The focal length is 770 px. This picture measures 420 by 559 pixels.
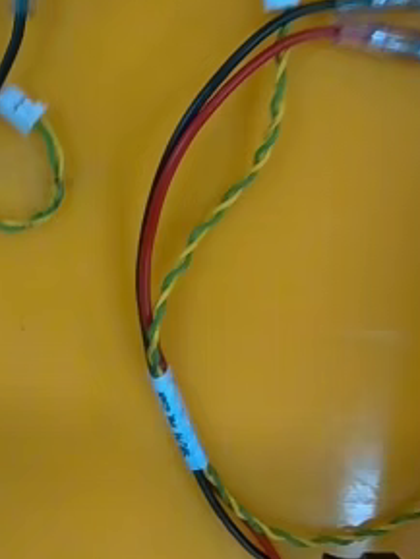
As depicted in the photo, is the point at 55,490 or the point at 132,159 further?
the point at 55,490

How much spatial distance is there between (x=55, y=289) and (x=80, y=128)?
0.033 metres

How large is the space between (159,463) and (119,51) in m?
0.087

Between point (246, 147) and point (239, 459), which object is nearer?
point (246, 147)

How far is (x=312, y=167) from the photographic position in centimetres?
14.7

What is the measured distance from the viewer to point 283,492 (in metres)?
0.174

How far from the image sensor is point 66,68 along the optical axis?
0.443ft

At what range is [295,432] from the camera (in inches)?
6.65

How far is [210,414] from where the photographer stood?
16.5 centimetres

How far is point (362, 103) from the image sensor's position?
0.470ft

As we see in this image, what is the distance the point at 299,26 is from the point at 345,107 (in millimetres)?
18

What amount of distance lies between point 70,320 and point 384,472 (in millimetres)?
77

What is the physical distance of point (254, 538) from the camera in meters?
0.178

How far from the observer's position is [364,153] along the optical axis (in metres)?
0.147

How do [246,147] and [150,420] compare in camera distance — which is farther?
[150,420]

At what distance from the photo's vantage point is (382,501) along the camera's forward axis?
178 mm

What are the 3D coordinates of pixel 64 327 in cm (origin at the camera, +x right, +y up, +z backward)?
(-2.9, -1.0, -15.4)

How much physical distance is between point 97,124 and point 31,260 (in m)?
0.030

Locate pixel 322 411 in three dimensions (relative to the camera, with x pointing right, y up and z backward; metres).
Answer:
(0.023, -0.028, -0.168)

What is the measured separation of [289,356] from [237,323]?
0.53 inches

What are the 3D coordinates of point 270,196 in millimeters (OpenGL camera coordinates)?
(11, 16, -148)
